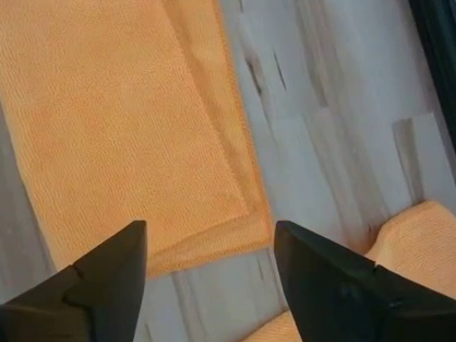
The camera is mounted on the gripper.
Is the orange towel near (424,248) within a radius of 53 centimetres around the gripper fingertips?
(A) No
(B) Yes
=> (B) Yes
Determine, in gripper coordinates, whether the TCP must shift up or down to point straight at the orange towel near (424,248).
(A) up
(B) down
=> (B) down
